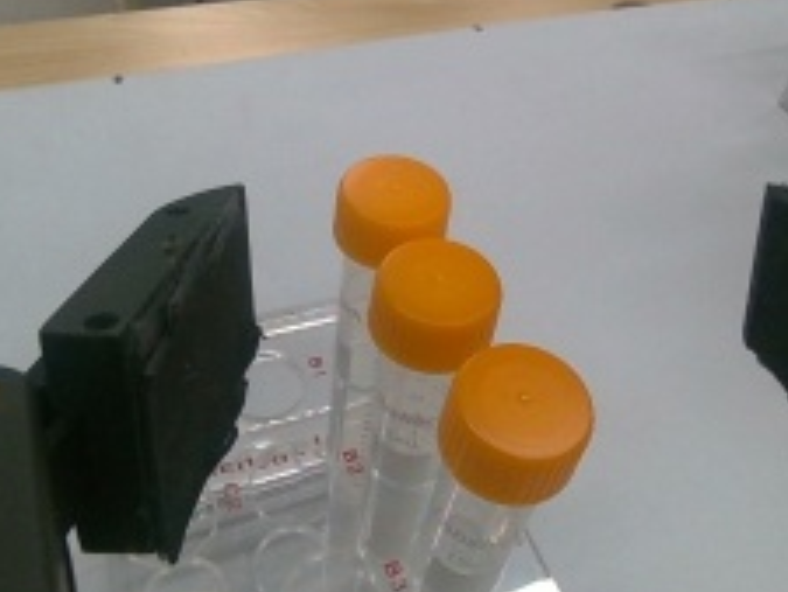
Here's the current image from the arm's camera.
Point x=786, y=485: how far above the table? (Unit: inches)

0.0 inches.

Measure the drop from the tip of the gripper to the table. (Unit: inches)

5.3 inches.

